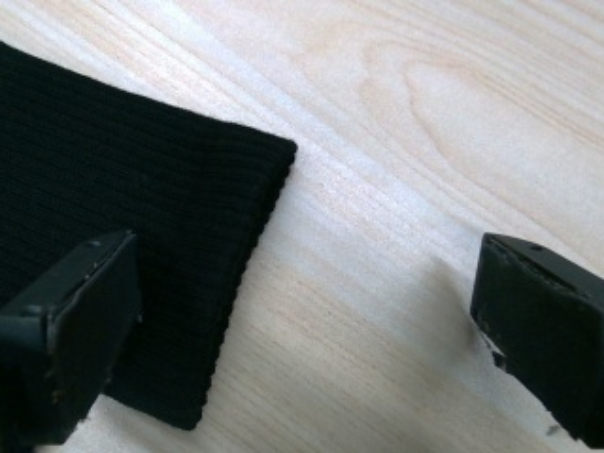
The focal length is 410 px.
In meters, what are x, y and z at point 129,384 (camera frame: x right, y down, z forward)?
(-0.037, 0.034, 0.085)

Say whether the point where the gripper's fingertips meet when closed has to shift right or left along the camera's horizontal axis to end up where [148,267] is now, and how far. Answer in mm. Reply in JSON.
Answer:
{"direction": "left", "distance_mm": 35}

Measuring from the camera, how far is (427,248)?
0.377 feet

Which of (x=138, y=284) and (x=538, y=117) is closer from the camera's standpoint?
(x=138, y=284)

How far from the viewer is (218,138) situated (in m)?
0.099

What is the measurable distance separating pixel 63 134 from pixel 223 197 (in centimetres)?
4.3

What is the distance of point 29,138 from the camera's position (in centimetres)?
9.4

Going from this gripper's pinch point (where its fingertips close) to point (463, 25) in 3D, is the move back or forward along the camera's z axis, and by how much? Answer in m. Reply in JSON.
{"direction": "forward", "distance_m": 0.021}

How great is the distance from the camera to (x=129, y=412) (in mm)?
91

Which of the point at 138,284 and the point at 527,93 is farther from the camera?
the point at 527,93

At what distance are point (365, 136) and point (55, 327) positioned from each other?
9.3cm

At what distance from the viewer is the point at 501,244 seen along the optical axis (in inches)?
3.39

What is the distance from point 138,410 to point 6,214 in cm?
5.5

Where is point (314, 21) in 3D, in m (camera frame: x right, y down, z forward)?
(0.004, -0.064, 0.129)

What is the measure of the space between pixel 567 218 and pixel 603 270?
17mm

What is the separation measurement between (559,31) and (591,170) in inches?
1.87

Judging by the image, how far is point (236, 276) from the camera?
0.315ft

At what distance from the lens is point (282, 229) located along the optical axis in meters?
0.112

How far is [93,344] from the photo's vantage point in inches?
2.66

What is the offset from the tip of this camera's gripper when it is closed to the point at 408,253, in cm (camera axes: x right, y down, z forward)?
(2.8, 0.1, 0.1)

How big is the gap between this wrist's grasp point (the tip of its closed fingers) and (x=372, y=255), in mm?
19

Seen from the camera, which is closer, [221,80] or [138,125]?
[138,125]

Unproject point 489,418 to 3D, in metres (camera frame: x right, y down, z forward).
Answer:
(0.047, 0.048, 0.106)

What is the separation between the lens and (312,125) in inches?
4.74

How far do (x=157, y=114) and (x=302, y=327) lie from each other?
6.6cm
